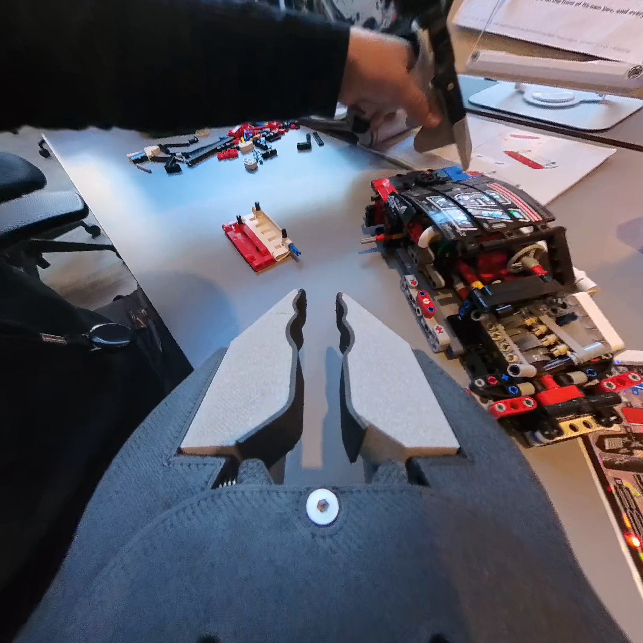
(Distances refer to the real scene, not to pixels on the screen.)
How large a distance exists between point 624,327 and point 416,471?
25.5cm

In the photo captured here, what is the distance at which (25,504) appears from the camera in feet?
0.55

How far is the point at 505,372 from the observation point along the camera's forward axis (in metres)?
0.16

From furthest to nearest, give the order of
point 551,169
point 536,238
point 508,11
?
1. point 508,11
2. point 551,169
3. point 536,238

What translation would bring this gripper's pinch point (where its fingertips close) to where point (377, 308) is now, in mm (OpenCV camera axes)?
(49, 3, 81)

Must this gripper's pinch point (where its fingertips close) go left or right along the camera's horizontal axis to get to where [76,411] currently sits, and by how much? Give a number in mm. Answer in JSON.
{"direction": "left", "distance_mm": 185}

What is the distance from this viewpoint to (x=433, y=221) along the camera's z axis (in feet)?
0.62

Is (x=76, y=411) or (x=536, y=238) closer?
(x=536, y=238)

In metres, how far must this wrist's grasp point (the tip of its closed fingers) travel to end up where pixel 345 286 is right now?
0.10

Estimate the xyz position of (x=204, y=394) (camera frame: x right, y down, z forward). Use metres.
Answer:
(-0.033, 0.021, 0.077)

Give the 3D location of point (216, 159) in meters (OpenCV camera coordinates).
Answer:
(-0.170, -0.262, 0.436)

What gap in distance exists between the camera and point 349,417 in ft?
0.24

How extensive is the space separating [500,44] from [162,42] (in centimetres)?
45.2

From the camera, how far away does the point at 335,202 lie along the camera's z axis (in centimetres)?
33.6

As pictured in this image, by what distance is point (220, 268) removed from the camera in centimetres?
28.1

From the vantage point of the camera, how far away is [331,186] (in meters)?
0.36

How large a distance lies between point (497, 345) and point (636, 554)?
0.376 feet

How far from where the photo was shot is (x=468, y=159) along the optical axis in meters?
0.33

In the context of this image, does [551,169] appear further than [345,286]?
Yes

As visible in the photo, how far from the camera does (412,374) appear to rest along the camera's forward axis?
0.08 metres

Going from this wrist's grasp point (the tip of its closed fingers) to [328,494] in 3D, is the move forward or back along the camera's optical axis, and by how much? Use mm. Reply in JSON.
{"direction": "back", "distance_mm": 101}

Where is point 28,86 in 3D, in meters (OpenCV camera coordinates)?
(-0.232, -0.185, 0.213)

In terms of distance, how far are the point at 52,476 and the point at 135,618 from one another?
222mm

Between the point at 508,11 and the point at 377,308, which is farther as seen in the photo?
the point at 508,11

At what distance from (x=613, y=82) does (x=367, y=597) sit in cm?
55.1

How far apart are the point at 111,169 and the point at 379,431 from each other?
0.59 m

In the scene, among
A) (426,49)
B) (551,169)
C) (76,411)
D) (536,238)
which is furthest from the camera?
(551,169)
